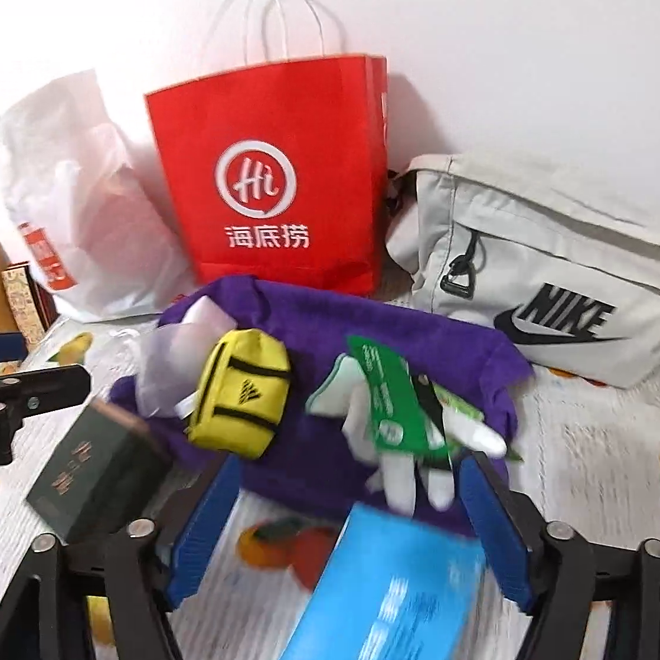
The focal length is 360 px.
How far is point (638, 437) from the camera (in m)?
0.280
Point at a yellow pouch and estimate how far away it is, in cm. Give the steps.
Location: (246, 376)
Opposite edges: (199, 380), (285, 403)
Apparent size = sqrt((285 - 199)**2 + (403 - 380)**2) = 89 px
Actual size ~ 7.5 cm
Distance = focal length * actual size / apparent size = 360 * 7.5 / 89 = 30.3 cm
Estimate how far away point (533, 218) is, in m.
0.270
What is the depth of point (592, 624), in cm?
17.2
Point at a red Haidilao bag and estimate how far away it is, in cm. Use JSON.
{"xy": [272, 154], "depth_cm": 29.5}
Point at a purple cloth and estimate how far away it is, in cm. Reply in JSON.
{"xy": [308, 469], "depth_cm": 27.8}
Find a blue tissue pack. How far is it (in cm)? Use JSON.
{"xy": [367, 653], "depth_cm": 14.3}
